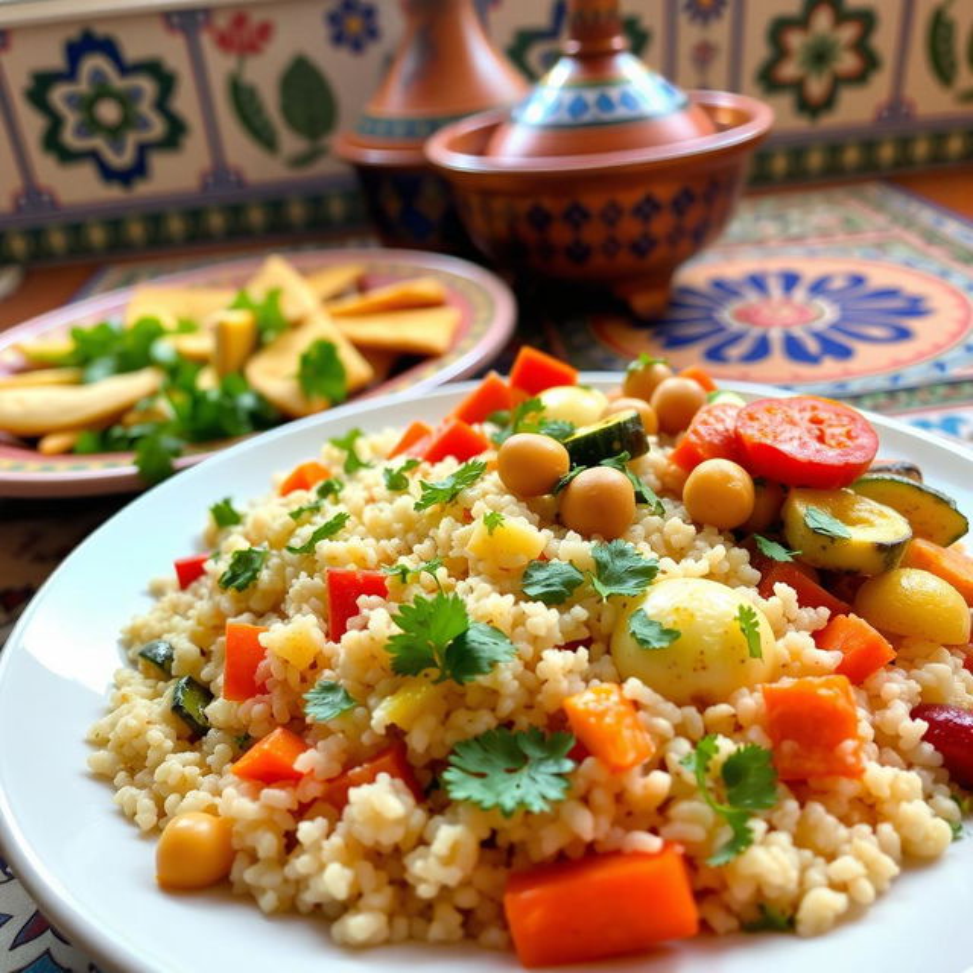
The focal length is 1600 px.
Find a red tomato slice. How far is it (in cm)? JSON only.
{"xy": [806, 441], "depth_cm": 32.5}
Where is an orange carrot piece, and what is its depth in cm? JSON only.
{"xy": [599, 906], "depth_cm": 25.6}
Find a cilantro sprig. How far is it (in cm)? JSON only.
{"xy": [511, 770], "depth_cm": 27.1}
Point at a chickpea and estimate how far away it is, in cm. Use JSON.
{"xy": [193, 852], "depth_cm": 27.2}
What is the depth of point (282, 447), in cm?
40.4
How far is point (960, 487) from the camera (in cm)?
34.6
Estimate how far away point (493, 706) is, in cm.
28.1
